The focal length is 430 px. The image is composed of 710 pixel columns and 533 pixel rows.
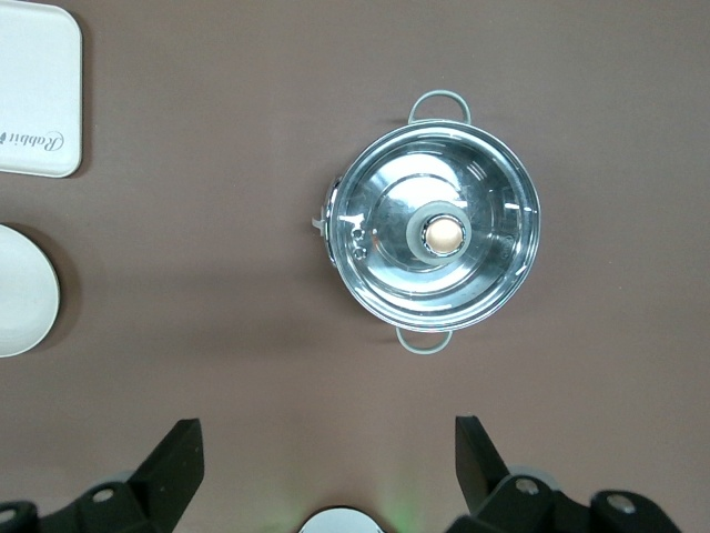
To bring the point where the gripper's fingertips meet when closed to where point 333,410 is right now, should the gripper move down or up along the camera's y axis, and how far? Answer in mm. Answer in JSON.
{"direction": "down", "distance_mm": 164}

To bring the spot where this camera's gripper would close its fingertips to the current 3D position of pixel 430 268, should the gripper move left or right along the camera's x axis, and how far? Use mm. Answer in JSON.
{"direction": "right", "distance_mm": 110}

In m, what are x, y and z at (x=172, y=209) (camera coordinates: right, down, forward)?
(-0.268, -0.085, 0.618)

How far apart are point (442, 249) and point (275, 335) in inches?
12.46

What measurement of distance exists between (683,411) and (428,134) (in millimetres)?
612

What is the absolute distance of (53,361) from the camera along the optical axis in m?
0.66

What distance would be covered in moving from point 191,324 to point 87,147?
29.2 centimetres

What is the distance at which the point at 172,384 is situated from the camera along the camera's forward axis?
66.4 centimetres

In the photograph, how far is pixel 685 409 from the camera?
0.68 meters

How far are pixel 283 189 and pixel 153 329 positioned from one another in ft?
0.95

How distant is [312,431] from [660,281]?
583 mm

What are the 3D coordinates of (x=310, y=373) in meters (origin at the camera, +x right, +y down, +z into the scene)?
(-0.074, 0.163, 0.664)

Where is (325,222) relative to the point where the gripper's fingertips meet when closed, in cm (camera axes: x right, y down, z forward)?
(-3.0, -11.7, 37.8)

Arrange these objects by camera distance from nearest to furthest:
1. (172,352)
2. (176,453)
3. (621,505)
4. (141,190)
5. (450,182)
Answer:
(621,505) → (176,453) → (450,182) → (141,190) → (172,352)

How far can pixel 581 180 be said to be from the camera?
616 mm

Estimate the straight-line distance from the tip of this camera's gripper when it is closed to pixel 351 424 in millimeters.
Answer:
549

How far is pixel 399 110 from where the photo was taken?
23.52 inches

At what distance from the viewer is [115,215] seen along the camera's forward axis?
2.030ft

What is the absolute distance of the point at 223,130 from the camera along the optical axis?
0.60 m

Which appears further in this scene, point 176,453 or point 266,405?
point 266,405

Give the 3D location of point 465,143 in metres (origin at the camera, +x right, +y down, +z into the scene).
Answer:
(0.127, -0.147, 0.507)

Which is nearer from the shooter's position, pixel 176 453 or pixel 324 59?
pixel 176 453

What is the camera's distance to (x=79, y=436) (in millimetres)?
678

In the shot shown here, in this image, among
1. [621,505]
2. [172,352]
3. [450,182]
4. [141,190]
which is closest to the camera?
[621,505]

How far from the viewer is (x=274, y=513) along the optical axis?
2.314 ft

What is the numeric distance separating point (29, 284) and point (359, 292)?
49.3 centimetres

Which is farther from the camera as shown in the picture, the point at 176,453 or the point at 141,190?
the point at 141,190
